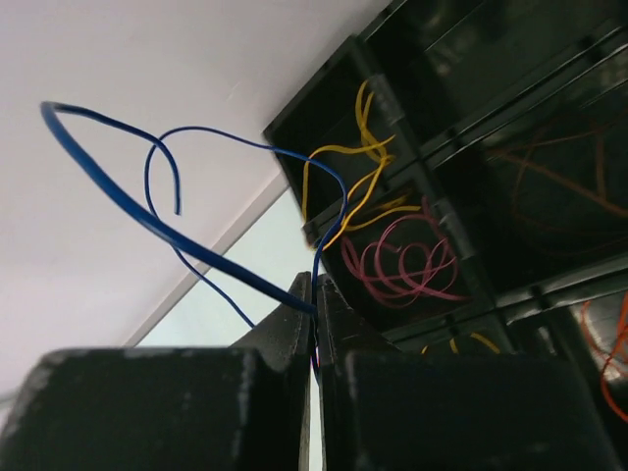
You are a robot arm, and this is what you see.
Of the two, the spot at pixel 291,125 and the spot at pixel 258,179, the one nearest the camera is the spot at pixel 291,125.
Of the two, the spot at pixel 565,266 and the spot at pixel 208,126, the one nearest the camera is the spot at pixel 565,266.
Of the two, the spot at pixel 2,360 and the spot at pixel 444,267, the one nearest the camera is the spot at pixel 444,267.
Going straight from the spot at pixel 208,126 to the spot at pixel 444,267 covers 0.264m.
